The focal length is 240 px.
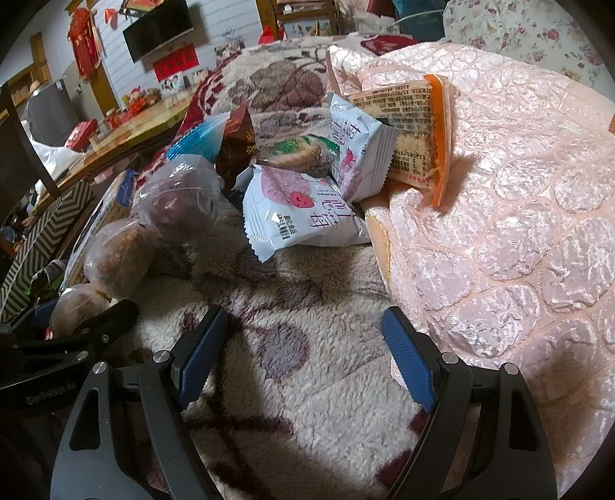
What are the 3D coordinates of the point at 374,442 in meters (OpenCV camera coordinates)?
(0.028, 0.077, 0.070)

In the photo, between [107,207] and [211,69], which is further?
[211,69]

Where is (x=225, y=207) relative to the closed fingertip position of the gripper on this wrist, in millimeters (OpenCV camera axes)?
(-56, -68, 27)

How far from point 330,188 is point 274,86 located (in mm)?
320

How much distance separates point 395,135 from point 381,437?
0.134 meters

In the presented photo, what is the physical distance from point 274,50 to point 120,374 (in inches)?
22.40

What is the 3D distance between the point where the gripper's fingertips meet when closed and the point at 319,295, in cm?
2.0

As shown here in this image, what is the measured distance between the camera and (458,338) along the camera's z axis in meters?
0.075

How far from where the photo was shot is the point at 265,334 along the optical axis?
10.6cm

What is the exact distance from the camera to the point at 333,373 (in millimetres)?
93

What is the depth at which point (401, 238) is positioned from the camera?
0.110 meters

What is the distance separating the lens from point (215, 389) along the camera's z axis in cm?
8.9

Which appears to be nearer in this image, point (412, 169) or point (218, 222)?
point (412, 169)

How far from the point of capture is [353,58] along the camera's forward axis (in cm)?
15.5

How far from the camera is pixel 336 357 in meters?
0.097

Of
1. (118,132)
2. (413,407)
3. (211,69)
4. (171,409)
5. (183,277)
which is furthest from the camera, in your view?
(211,69)

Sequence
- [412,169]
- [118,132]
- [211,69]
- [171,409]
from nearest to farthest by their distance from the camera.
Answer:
[171,409], [412,169], [118,132], [211,69]

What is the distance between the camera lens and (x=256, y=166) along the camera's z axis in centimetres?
11.8

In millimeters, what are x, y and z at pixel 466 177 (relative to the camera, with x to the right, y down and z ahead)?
(87, -40, 101)

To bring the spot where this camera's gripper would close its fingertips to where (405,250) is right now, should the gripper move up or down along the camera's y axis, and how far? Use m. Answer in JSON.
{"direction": "up", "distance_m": 0.037}

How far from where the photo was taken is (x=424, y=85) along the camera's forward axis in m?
0.078

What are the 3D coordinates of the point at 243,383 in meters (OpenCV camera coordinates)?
(-0.027, 0.058, 0.092)

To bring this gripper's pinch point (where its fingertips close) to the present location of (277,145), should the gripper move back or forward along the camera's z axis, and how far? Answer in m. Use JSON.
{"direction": "forward", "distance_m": 0.034}

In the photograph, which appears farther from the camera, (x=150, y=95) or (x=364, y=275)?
(x=150, y=95)

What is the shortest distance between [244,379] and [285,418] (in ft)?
0.084

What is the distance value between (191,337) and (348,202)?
0.112 meters

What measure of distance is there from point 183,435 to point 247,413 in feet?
0.154
